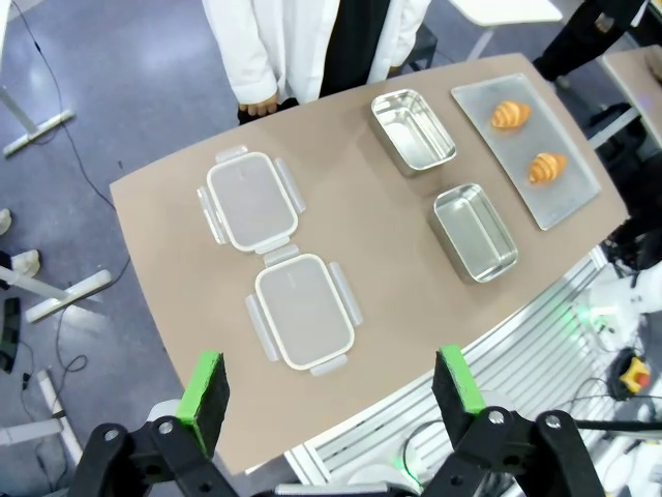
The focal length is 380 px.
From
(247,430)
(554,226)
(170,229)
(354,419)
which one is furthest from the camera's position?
(554,226)

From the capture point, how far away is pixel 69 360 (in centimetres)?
130.6

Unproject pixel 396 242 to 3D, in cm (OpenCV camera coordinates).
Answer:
(12.6, -2.2, 71.0)

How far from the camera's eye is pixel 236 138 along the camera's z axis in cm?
72.1

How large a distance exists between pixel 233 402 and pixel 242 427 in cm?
4.6

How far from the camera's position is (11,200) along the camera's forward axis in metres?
1.434

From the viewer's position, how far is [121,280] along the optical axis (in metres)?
1.445

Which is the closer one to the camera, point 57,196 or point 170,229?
point 170,229

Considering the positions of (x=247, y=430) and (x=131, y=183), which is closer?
(x=247, y=430)

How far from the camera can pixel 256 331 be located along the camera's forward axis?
62.7 cm

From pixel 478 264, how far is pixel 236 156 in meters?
0.527

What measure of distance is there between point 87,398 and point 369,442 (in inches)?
49.69

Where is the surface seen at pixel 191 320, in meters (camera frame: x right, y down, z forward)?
(-0.241, 0.115, 0.615)

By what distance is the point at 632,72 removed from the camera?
133.3cm

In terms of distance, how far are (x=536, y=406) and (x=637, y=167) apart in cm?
169.6

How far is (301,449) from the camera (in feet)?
2.307

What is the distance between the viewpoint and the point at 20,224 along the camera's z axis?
1.416 metres

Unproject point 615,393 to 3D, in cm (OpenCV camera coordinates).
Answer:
(84.7, 41.5, 82.8)

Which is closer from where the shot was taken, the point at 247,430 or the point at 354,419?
the point at 247,430

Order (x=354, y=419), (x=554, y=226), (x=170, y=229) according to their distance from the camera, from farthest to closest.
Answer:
(x=554, y=226), (x=354, y=419), (x=170, y=229)

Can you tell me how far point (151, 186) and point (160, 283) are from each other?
0.195 meters

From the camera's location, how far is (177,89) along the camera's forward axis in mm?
1733

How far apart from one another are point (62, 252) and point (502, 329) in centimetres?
177.2
